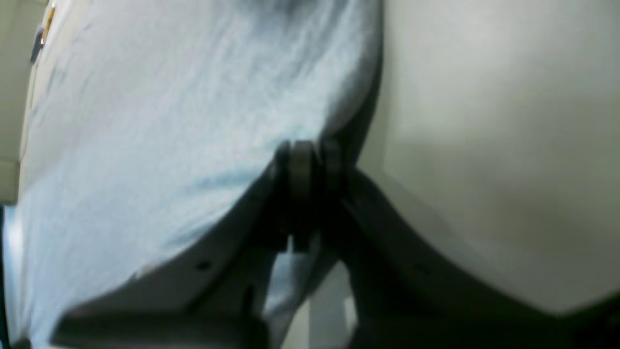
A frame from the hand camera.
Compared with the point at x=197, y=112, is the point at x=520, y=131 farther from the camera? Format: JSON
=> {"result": false}
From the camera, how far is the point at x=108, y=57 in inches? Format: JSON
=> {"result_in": 12.6}
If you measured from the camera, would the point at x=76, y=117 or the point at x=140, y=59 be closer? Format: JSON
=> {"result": "point at x=140, y=59"}
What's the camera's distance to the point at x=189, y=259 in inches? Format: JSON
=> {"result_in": 2.4}
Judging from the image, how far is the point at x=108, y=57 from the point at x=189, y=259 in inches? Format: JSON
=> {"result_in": 14.8}
